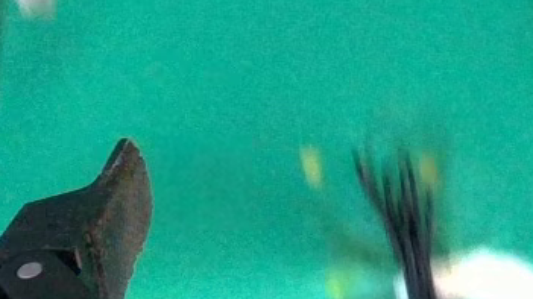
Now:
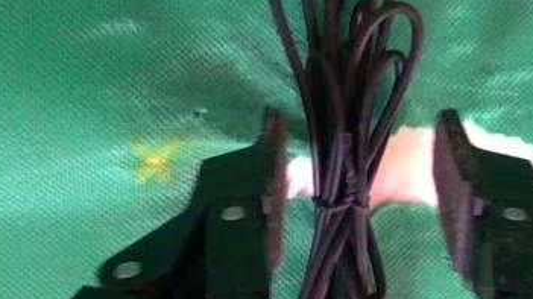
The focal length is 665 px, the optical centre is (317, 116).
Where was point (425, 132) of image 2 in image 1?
[463, 256]
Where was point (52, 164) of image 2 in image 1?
[283, 289]
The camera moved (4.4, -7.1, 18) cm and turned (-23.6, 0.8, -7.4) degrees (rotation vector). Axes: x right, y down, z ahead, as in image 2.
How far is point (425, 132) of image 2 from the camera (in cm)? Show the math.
Same point in image 1: (463, 256)
Lens distortion: small
Corrected for the turn = (463, 256) rotated by (23.6, -0.8, 7.4) degrees = (451, -4)
Parallax in y = -4 - 132 = -136 px
Pixels from centre = -4 - 116 = -120 px
Depth = (focal length · move down - pixels from centre · move ahead) / parallax = (665 · (-7.1) - (-120) · 18) / (-136) = (-4721.5 - (-2160)) / (-136) = -2561.5 / (-136) = 18.8 cm
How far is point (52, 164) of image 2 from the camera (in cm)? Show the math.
Same point in image 1: (283, 289)
Lens distortion: small
Corrected for the turn = (283, 289) rotated by (23.6, -0.8, 7.4) degrees = (270, 5)
Parallax in x = 270 - 52 = 218 px
Pixels from centre = 270 - 317 = -47 px
Depth = (focal length · move right - pixels from centre · move ahead) / parallax = (665 · 4.4 - (-47) · 18) / 218 = (2926 - (-846)) / 218 = 3772 / 218 = 17.3 cm
